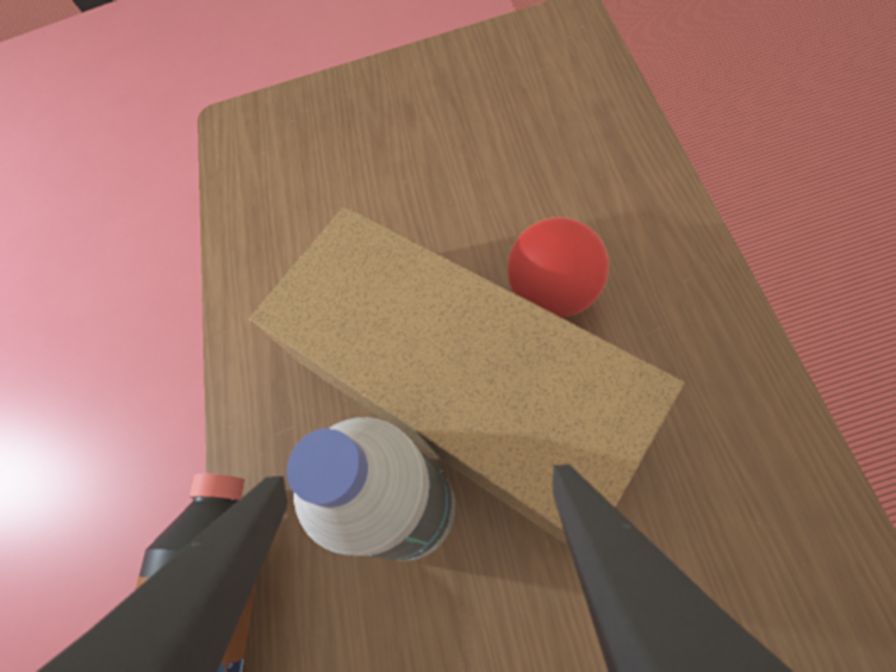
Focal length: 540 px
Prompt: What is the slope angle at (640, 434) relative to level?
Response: 0°

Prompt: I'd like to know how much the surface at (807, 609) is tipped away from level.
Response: 0°

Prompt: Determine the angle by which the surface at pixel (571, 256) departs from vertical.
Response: 67°

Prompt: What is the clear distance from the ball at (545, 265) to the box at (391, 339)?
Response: 1.6 centimetres

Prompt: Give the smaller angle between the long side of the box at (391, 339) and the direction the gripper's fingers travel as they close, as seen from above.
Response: 37°

